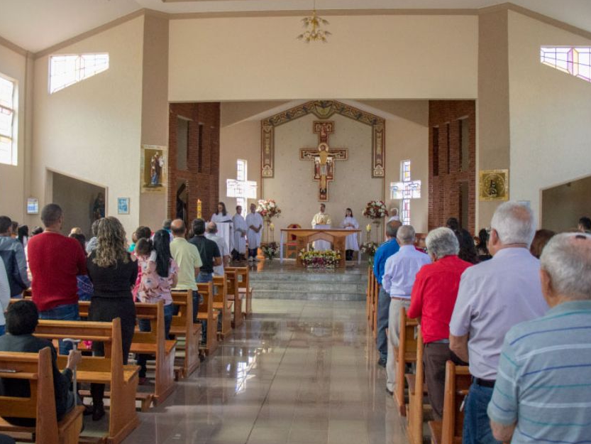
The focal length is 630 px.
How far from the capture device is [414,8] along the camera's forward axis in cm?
1417

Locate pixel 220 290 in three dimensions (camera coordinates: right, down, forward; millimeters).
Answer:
(-1099, 995, 9138)

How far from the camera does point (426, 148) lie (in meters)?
18.6

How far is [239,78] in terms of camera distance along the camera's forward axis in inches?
572

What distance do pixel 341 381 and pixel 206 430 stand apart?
204 cm

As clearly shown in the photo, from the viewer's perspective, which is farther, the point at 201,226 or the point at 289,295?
the point at 289,295

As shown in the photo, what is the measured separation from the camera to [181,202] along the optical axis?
16173mm

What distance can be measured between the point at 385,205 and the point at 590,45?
26.0 feet

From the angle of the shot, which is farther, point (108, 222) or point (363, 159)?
point (363, 159)

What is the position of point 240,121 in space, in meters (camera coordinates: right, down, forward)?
(-1.65, -3.03, 18.89)

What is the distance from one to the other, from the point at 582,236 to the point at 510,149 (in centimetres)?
1242

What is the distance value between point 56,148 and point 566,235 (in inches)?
561

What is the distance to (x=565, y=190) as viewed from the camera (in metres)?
16.4

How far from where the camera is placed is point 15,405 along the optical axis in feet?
11.3

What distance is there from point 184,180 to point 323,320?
7019 mm

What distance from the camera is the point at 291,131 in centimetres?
2099

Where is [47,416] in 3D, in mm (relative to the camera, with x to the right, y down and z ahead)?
(-1351, 1057, 3373)

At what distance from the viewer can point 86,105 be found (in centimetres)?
1452

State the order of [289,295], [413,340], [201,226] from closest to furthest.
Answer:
[413,340] < [201,226] < [289,295]

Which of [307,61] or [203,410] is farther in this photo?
[307,61]

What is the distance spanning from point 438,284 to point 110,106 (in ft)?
39.1

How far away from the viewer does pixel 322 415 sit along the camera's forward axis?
17.5 feet

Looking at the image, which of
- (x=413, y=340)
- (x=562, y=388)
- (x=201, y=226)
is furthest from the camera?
(x=201, y=226)
